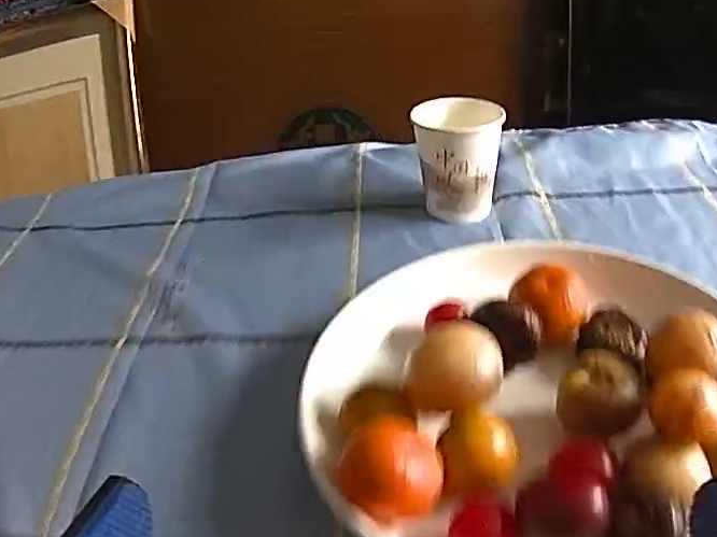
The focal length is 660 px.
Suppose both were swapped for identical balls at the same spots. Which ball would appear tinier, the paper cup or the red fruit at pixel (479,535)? the paper cup
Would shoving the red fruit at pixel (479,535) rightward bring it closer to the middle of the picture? no
